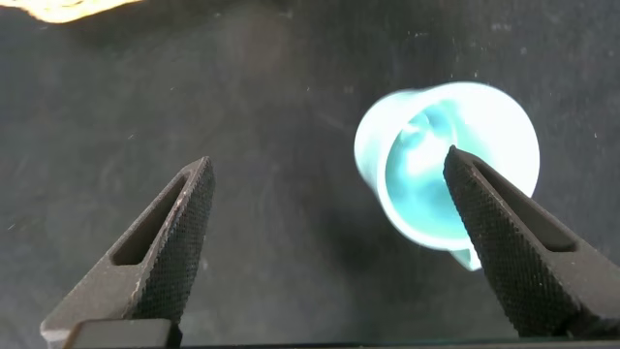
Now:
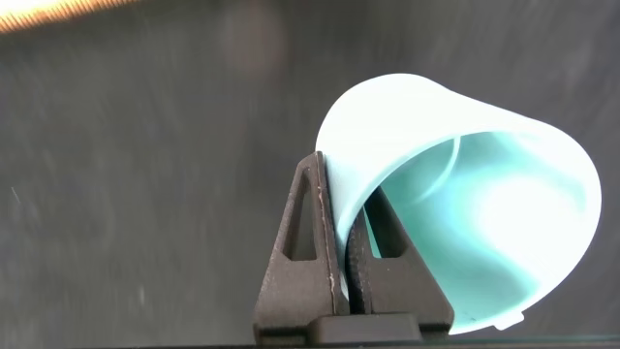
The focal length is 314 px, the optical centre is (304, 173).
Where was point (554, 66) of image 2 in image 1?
out of view
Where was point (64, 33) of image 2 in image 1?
[143, 16]
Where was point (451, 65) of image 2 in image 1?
[516, 35]
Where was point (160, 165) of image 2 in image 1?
[225, 138]
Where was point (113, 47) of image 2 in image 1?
[185, 27]
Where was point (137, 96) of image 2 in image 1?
[205, 73]
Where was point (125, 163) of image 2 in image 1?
[194, 136]
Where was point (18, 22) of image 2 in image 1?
[107, 9]
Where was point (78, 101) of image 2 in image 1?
[154, 79]
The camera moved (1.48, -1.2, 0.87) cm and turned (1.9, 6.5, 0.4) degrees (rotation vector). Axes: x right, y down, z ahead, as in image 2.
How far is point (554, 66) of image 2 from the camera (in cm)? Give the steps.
In image 1: out of view, so can't triangulate
Depth by eye ≈ 24.4 cm
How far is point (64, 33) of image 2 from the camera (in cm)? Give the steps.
In image 1: (143, 16)
Lens distortion: small
With the camera's turn undone = (143, 16) rotated by (-1.9, -6.5, -0.4) degrees = (97, 20)
Parallax in x = 97 - 64 = 33 px
Pixels from centre = 97 - 304 = -207 px
Depth = (focal length × move right - pixels from centre × move ahead) / parallax = (314 × 1.48 - (-207) × 0.87) / 33 = (464.72 - (-180.09)) / 33 = 644.81 / 33 = 19.5 cm
